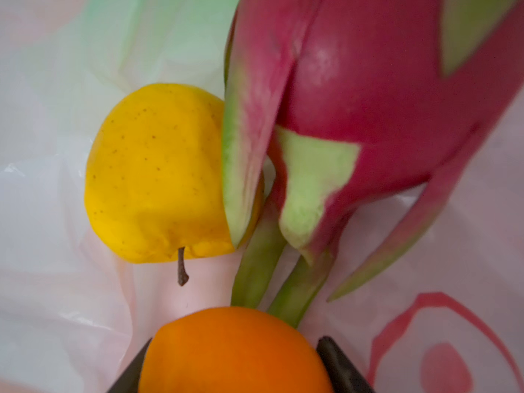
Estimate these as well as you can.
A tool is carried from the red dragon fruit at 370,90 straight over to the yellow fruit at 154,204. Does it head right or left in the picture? left
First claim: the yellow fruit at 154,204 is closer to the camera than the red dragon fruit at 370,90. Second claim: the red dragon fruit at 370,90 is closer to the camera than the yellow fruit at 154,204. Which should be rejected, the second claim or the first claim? the first claim
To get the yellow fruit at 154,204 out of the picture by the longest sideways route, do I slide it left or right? right
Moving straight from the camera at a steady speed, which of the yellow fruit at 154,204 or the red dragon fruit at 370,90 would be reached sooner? the red dragon fruit
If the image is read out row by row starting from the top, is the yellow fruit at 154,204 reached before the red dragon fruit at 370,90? no
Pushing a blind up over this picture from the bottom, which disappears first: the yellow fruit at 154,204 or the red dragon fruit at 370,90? the yellow fruit
